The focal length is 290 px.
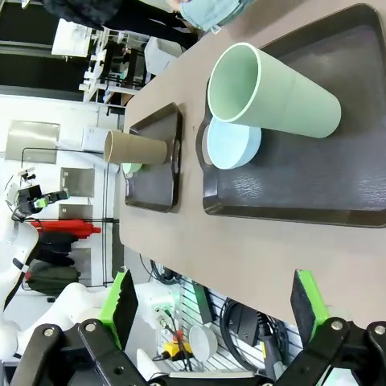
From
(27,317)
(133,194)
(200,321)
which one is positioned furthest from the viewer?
(27,317)

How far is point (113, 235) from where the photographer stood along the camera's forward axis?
4.351m

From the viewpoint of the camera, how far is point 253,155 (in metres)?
0.453

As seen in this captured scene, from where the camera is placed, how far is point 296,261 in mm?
404

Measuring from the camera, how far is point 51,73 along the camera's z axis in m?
3.788

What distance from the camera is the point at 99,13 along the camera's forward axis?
2.019 metres

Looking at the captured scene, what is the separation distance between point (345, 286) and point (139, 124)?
0.800 meters

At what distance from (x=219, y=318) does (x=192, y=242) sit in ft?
0.897

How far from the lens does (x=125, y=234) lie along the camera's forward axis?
3.567ft

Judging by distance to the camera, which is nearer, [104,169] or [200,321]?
[200,321]

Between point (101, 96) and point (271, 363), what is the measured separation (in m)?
3.593

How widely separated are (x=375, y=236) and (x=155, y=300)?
2.783ft

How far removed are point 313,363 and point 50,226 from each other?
400.8cm

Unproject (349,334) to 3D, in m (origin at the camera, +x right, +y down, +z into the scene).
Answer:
(0.062, 0.057, 0.095)

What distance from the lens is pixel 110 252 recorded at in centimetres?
437.3

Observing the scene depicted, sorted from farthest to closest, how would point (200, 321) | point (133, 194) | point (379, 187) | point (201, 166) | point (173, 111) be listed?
point (133, 194) > point (200, 321) > point (173, 111) > point (201, 166) > point (379, 187)

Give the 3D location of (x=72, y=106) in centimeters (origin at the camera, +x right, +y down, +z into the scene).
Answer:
(-178.0, -127.3, 393.8)

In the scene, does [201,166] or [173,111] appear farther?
[173,111]

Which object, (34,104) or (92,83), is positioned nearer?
(92,83)

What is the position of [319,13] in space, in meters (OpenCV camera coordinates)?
(0.191, -0.279, 0.361)

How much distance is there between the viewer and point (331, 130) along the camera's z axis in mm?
344

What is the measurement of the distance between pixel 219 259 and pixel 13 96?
162.78 inches

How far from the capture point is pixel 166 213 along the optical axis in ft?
2.557
